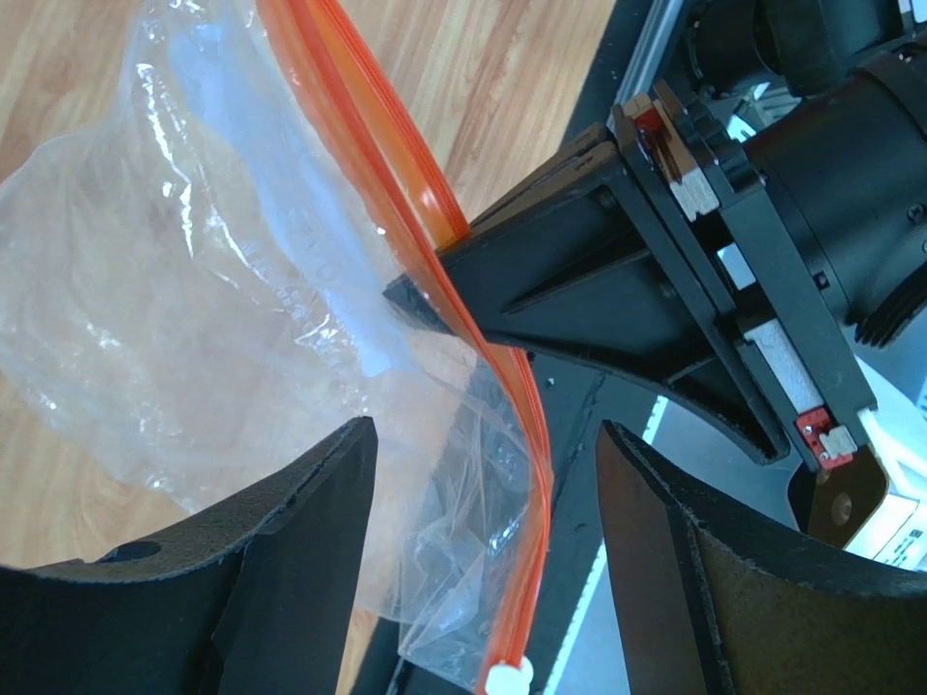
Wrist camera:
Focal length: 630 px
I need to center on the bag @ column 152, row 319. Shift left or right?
left
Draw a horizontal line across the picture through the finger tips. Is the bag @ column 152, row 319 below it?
no
